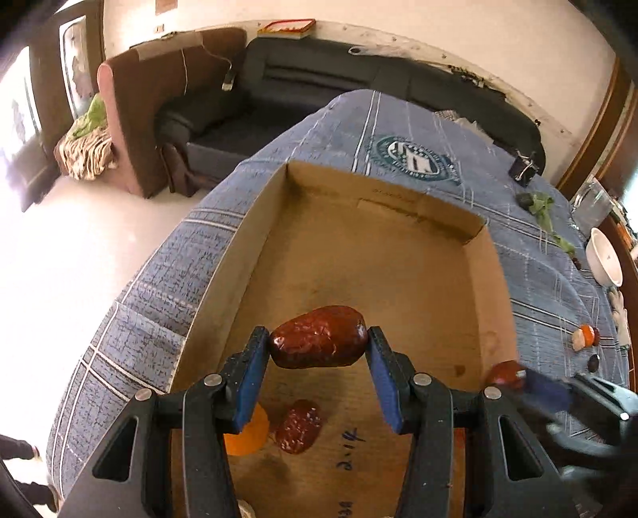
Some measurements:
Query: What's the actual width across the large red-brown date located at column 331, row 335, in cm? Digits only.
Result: 2.7
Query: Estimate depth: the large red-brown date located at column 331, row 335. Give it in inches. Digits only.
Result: 4.1
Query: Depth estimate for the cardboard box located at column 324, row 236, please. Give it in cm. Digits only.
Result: 19.9
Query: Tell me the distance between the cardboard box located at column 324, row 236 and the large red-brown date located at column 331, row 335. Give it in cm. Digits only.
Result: 10.9
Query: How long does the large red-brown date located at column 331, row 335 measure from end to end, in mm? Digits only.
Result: 45
